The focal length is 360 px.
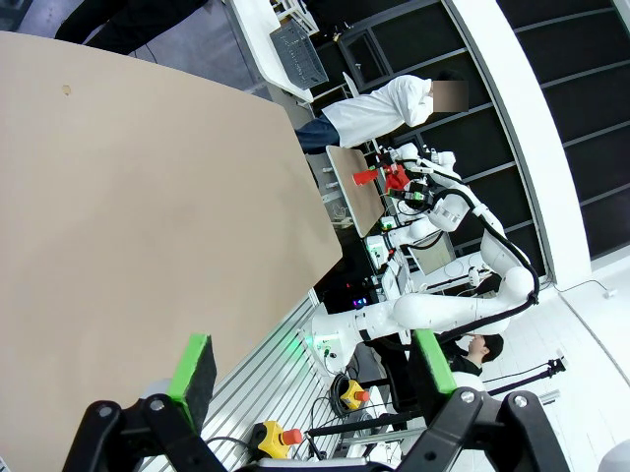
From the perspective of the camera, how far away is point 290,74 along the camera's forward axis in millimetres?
1524

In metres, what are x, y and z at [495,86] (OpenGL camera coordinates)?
(2.097, 1.797, -3.495)

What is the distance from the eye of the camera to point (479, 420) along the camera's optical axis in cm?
9.9

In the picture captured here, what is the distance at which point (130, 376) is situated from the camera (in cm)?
37.4

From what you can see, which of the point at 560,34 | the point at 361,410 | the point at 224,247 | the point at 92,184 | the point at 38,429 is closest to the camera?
the point at 38,429

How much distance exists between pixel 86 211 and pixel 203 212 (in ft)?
0.817

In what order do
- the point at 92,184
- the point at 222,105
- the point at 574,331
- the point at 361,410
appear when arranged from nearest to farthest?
the point at 92,184 < the point at 222,105 < the point at 361,410 < the point at 574,331

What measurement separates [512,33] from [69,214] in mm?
4557

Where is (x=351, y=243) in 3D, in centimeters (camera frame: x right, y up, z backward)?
(24.0, -1.3, -226.3)

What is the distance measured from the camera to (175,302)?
1.614ft

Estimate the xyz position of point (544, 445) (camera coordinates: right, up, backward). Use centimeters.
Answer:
(6.9, -6.1, -7.8)

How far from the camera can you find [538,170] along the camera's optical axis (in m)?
3.508

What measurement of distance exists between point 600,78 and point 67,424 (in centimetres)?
506.7

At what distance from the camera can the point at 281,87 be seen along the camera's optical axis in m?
1.364

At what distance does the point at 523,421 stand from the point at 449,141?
4.453 metres

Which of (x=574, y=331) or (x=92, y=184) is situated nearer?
(x=92, y=184)

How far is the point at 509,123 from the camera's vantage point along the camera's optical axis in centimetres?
357.4

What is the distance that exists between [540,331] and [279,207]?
10.544ft

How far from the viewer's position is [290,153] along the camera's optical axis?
1.139m

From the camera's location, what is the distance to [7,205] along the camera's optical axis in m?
0.284

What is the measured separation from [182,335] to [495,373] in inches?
120.31

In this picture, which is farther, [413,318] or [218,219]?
[413,318]

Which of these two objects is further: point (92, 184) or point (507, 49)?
point (507, 49)
